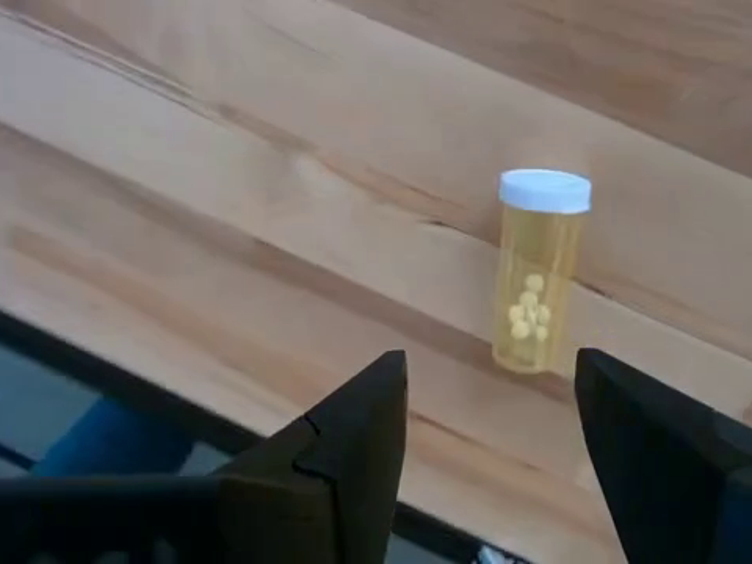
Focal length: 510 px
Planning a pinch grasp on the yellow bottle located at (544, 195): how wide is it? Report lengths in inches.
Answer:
1.0
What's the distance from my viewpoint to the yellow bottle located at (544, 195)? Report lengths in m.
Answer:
0.157
